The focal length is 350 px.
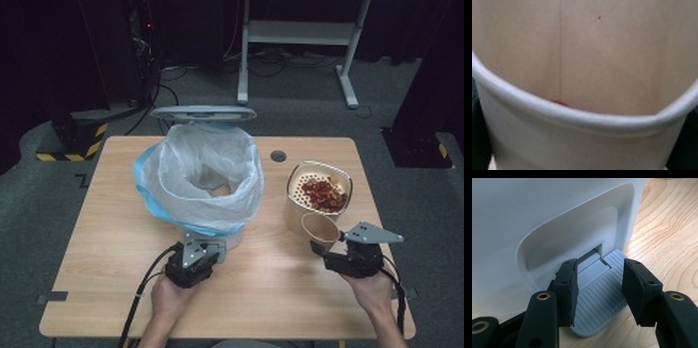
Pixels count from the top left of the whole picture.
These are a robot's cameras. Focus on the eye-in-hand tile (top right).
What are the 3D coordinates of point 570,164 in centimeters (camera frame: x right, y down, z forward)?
(-0.3, 1.5, 6.7)

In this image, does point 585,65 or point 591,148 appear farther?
point 585,65

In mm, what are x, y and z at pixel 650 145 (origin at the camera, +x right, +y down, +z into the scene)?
(12, 11, 67)

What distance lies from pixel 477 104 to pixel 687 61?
0.051 meters

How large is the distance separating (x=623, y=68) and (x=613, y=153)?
0.057 m

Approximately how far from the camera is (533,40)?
111 mm

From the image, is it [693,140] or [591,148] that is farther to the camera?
[693,140]

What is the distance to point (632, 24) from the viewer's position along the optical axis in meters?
0.103

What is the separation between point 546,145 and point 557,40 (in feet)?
0.196

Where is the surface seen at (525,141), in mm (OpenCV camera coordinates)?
(-12, 11, 67)

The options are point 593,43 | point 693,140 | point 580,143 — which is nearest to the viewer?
point 580,143

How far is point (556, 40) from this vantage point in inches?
4.64

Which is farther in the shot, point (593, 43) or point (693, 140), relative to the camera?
point (593, 43)

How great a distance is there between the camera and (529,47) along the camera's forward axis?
0.111 metres

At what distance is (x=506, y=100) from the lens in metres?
0.060

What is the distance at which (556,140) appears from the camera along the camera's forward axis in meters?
0.062

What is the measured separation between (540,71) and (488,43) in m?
0.037

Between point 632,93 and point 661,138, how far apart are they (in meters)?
0.053

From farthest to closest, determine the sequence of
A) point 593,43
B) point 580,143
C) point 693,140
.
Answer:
point 593,43, point 693,140, point 580,143

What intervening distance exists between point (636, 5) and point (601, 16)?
0.013m

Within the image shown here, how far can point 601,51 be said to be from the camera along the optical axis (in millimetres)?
120

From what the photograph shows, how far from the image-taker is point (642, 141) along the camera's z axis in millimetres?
65

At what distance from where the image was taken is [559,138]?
6.2cm
